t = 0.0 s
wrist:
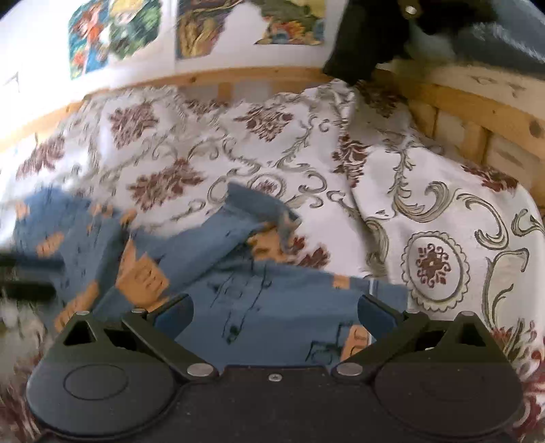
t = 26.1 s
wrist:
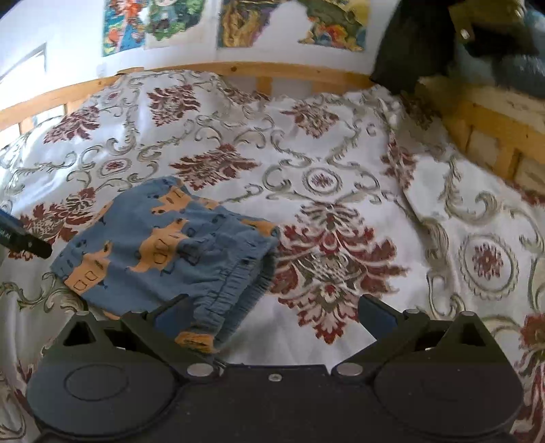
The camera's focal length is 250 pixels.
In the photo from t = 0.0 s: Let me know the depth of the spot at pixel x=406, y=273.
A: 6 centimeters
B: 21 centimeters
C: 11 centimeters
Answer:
B
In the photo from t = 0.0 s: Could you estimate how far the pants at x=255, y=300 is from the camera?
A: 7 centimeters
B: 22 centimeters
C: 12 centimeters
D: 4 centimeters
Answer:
B
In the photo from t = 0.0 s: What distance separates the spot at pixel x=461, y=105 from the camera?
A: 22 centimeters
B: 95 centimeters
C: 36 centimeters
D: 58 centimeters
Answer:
C
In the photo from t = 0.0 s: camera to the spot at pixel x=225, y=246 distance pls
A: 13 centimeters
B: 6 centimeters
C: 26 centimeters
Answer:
C
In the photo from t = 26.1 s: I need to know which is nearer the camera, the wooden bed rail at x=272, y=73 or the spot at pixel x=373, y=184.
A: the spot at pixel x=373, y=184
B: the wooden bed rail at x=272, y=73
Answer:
A
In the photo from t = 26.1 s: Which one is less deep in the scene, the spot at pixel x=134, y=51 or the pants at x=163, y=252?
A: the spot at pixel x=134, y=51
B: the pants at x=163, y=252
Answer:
B
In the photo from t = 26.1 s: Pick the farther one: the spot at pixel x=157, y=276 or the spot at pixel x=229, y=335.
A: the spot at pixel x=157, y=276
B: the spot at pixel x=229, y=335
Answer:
A
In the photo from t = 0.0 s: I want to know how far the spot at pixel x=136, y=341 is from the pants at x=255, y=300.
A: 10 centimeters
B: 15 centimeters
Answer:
B
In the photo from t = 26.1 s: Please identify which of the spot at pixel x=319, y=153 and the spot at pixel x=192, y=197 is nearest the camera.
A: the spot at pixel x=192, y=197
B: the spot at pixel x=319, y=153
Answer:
A
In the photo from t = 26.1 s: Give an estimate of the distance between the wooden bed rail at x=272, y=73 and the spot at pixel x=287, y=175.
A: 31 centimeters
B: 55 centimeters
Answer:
B
